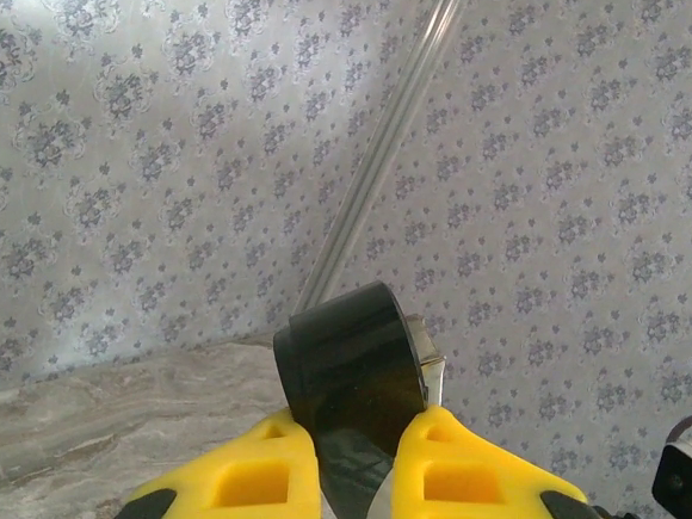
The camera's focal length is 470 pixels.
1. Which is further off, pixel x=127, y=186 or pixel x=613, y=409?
pixel x=613, y=409
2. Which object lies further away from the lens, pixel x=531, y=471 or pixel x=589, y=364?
pixel x=589, y=364
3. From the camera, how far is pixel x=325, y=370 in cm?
about 8.4 cm
